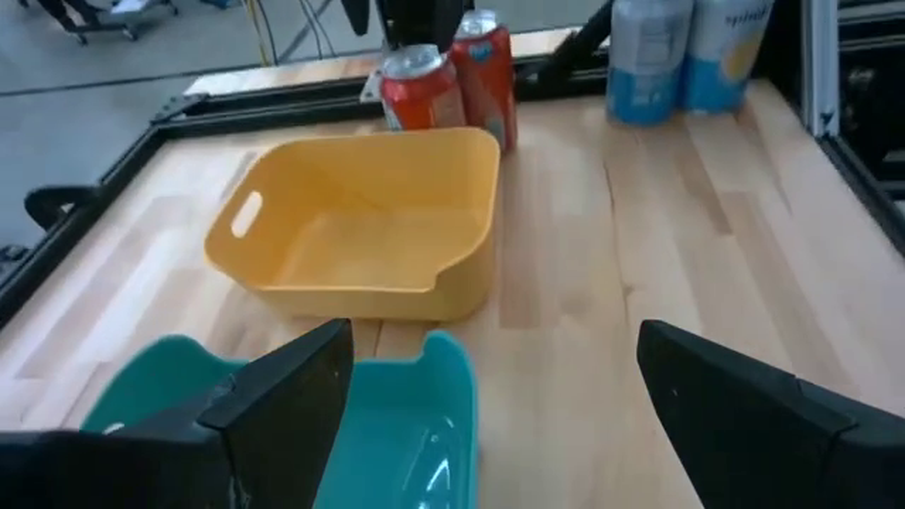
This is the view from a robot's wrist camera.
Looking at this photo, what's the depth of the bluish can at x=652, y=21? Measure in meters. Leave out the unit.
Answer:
0.390
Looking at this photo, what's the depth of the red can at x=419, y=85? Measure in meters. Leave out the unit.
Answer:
0.353
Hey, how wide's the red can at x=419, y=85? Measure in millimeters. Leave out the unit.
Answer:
63
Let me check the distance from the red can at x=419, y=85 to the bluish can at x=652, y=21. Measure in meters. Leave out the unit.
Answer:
0.212
